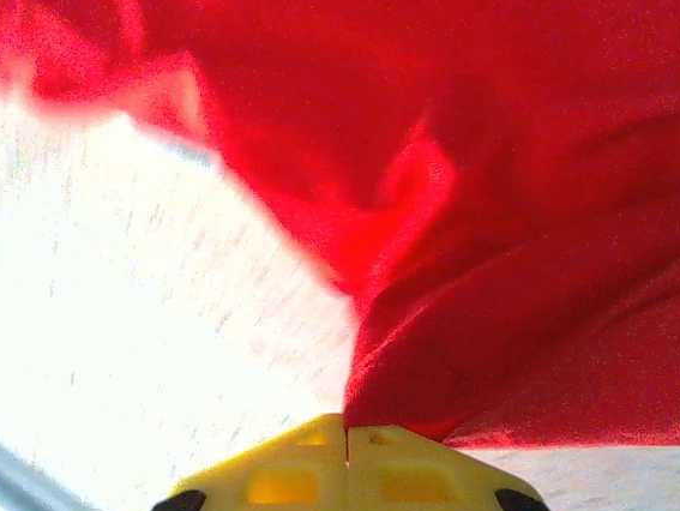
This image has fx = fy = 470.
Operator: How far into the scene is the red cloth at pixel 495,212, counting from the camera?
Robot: 211 mm
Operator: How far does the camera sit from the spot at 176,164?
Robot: 255 mm
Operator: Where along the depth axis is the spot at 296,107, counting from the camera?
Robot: 232 mm
